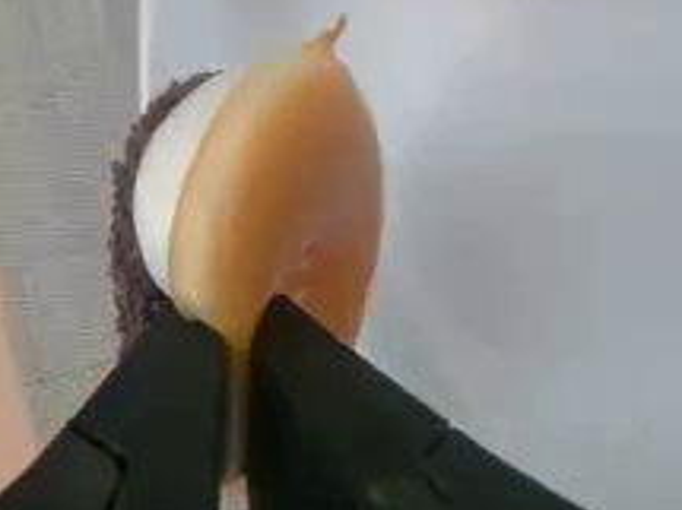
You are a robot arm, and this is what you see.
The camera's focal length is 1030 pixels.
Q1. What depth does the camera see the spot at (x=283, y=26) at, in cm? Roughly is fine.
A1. 15 cm.

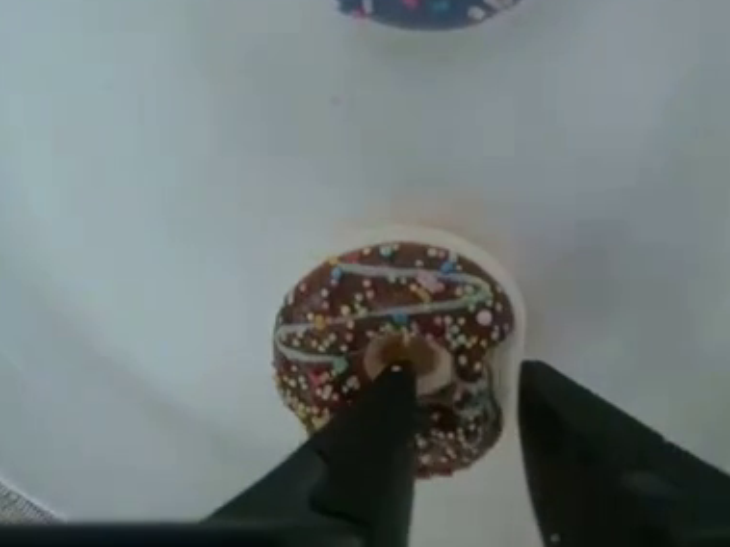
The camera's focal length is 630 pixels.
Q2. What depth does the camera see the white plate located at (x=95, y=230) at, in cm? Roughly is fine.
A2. 13 cm.

